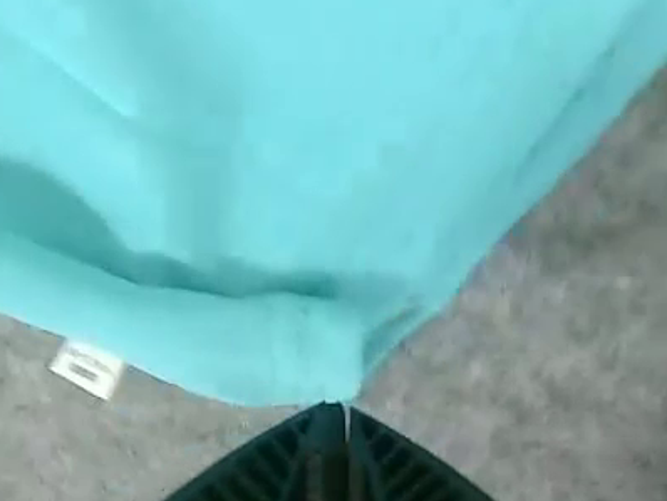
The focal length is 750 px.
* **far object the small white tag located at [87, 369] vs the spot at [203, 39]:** the small white tag located at [87, 369]
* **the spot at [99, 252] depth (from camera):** 171 millimeters
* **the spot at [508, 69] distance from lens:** 133 millimeters
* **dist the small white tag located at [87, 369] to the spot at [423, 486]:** 113 millimeters
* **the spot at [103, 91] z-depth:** 154 millimeters
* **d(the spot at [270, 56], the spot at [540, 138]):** 51 millimeters
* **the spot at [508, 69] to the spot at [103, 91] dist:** 78 millimeters
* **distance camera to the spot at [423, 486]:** 107 millimeters
